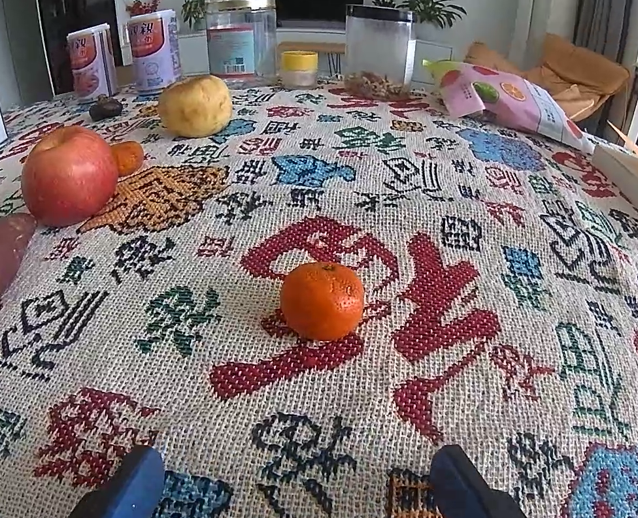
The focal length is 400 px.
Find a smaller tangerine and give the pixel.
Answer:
(128, 155)

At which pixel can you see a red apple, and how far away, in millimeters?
(69, 175), 201 millimeters

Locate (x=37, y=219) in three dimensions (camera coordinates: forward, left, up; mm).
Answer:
(211, 176, 35)

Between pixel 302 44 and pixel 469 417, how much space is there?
271.2 centimetres

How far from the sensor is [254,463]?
4.37 inches

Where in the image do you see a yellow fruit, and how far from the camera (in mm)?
(195,104), 308 mm

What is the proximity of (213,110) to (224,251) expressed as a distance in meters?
0.174

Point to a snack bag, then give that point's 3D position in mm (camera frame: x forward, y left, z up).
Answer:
(504, 97), at (393, -204, 190)

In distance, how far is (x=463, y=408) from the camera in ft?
0.433

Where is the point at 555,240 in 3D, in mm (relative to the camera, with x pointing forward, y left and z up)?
(212, -141, 18)

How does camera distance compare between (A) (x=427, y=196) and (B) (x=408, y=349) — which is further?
(A) (x=427, y=196)

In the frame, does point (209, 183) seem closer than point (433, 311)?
No

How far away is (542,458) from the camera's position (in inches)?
4.52

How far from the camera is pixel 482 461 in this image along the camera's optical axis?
0.373 feet

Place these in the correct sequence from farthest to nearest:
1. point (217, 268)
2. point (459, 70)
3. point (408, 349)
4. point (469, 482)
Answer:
1. point (459, 70)
2. point (217, 268)
3. point (408, 349)
4. point (469, 482)

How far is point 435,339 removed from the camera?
0.159m

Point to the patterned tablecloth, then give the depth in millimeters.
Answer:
(419,417), 129 millimeters

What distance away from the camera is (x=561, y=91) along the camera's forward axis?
145.6 cm

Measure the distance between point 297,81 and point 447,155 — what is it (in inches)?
9.54

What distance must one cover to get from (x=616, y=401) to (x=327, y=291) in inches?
5.38

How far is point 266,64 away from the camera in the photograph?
0.482 metres

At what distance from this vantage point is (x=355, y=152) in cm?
30.1
